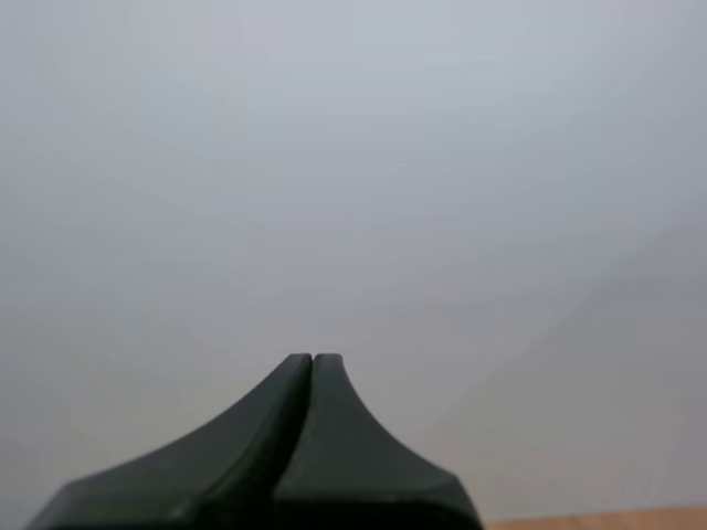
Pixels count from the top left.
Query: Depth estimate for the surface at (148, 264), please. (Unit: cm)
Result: 41.1 cm
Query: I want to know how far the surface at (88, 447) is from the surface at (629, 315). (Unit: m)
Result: 0.576 m
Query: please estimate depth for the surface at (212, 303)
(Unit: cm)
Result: 41.9 cm
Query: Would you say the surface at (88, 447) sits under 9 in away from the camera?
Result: No
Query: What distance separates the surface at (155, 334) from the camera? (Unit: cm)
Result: 42.6 cm
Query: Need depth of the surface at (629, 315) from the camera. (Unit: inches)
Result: 16.6 in
